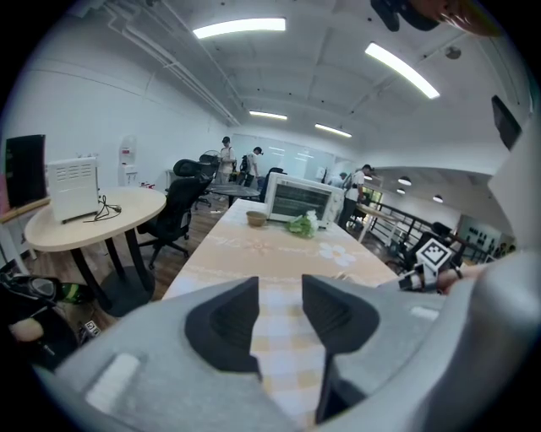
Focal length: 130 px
How far is the spot at pixel column 274, row 162 from me, looking through this camera?
4.78 metres
Depth to the spot at pixel column 293, row 156, please.
4.69 metres
Which is farther from the spot the photo was taken from, the spot at pixel column 306, row 168 or the spot at pixel column 215, row 102?
the spot at pixel column 306, row 168
Along the viewing direction, how far away is the spot at pixel column 314, row 132?
4.39 metres
